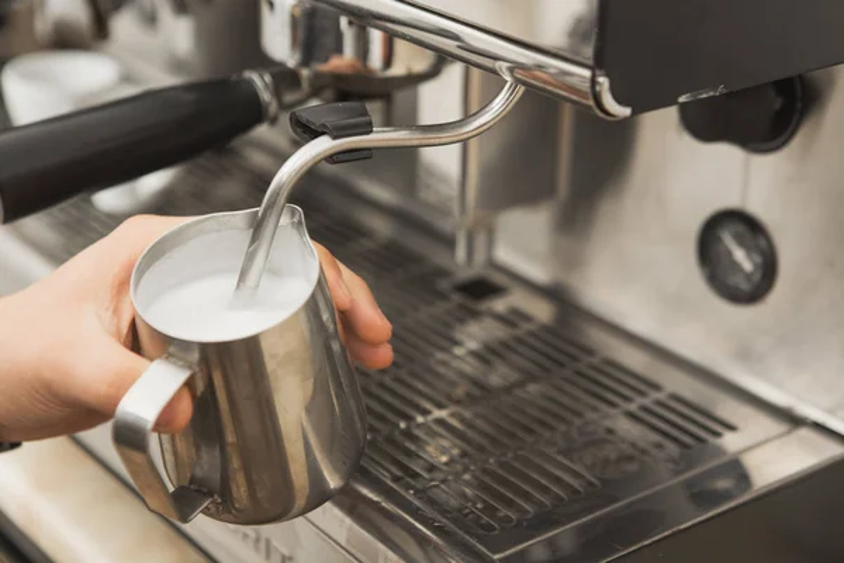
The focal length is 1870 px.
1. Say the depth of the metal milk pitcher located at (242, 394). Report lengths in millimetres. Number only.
832
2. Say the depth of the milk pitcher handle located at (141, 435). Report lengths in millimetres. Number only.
793
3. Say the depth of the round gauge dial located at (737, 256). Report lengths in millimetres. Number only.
1133
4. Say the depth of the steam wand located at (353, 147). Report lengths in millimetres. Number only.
846
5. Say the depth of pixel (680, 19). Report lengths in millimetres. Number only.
828
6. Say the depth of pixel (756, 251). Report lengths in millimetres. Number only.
1121
